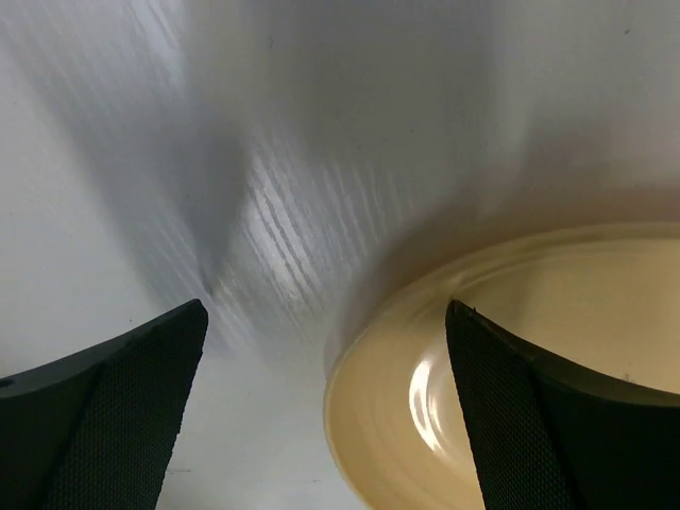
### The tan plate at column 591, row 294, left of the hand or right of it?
Right, as far as I can tell.

